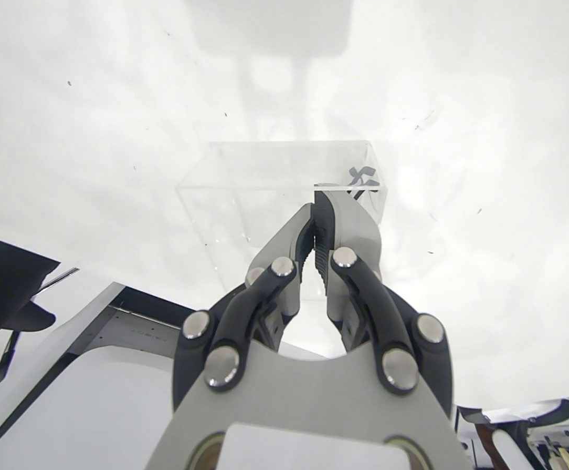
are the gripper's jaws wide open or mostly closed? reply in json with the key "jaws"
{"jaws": "mostly closed"}
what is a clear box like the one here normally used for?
holding or displaying small items
Let me check the distance from the white desk at pixel (483,98) to pixel (158,114). (Unit: centimeters) A rough figure will do.
Approximately 16 cm
I'd like the distance from the camera to pixel (198,62). (Unit: centimeters) A rough figure will do.
Approximately 10 cm
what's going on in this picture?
a two-fingered gripper is reaching toward a see-through box on a white surface, with a small dark piece showing near one corner of the box.
Which of the white desk at pixel (483,98) and pixel (501,276) is at the front, depth-wise?
The white desk at pixel (483,98)
